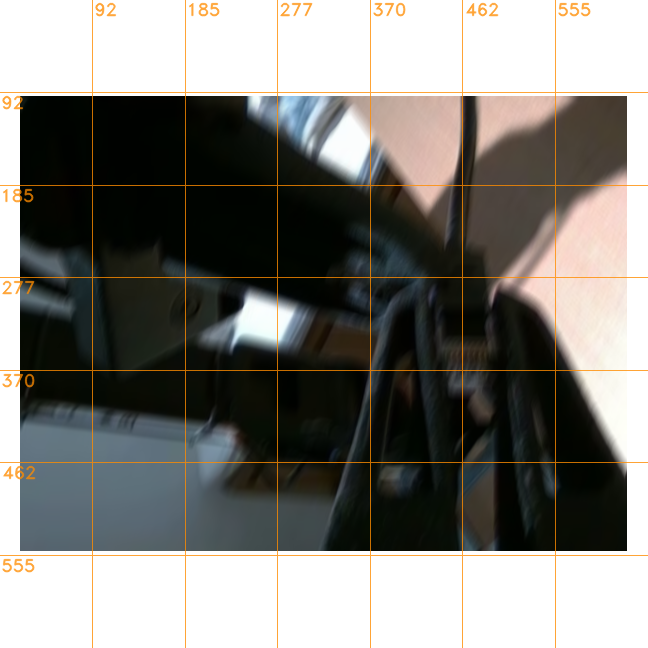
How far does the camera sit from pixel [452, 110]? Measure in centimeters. 49.6 cm.
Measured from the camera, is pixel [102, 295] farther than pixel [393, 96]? No.
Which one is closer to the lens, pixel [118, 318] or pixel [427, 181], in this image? Pixel [118, 318].
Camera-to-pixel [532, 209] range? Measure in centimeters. 41.4 cm.
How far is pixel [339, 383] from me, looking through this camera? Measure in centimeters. 47.3 cm.
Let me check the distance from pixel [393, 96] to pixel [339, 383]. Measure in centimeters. 28.7 cm.
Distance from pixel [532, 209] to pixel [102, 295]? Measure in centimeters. 33.0 cm.
